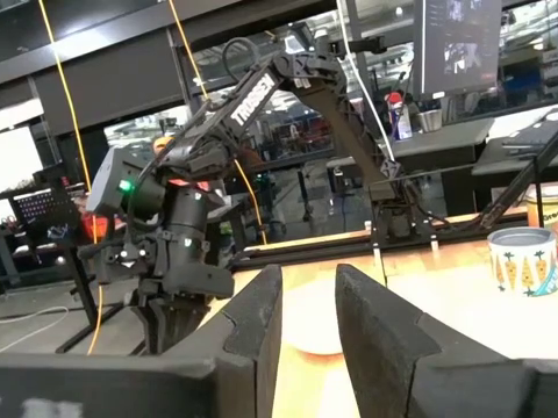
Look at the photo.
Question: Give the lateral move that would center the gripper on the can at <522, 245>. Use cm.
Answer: Right 25.6 cm

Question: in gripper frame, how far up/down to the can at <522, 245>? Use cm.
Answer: Down 11.3 cm

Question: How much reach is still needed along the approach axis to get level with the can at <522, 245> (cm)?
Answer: Approx. 26.7 cm

